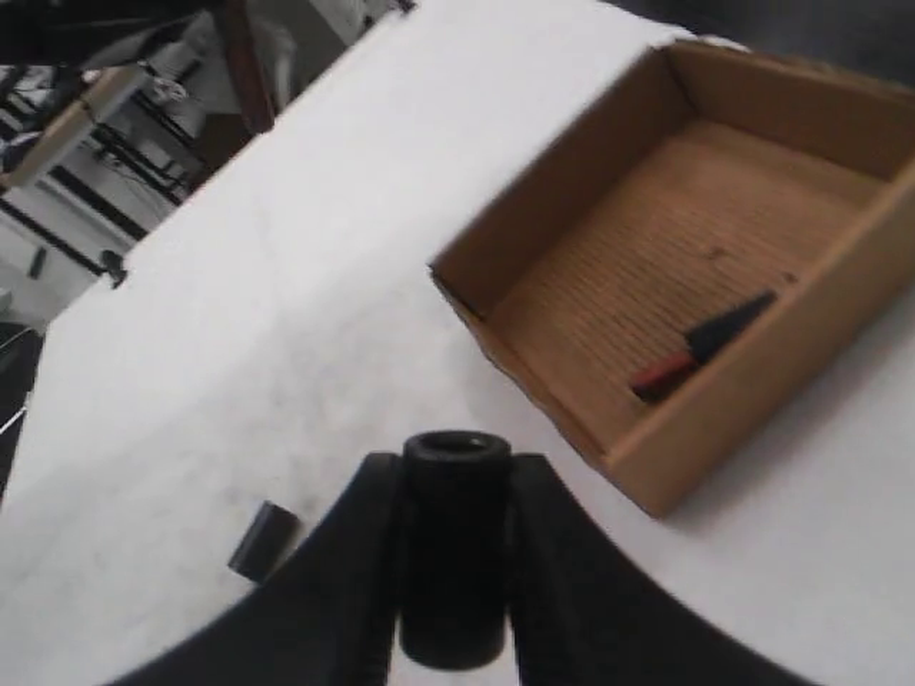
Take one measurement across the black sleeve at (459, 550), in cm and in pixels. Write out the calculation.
Physical span ≈ 1.5 cm
Opposite edges: (406, 549), (504, 551)
Span in pixels = sqrt((504 - 406)^2 + (551 - 549)^2) = 98 px
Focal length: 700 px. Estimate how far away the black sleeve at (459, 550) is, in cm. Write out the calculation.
Depth = focal length * physical span / span in pixels = 700 * 1.5 / 98 = 10.7 cm
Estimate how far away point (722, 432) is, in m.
0.23
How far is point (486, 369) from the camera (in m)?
0.34
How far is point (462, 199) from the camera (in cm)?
43.8
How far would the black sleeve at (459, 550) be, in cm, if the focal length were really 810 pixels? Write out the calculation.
Depth = focal length * physical span / span in pixels = 810 * 1.5 / 98 = 12.4 cm
